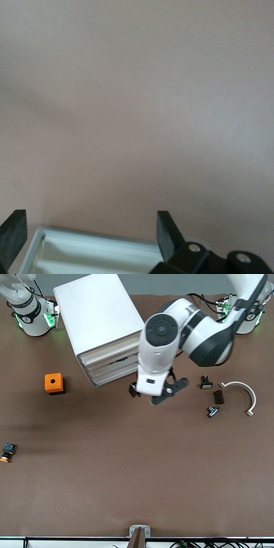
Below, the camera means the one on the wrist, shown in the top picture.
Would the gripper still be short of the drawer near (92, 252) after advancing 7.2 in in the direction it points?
Yes
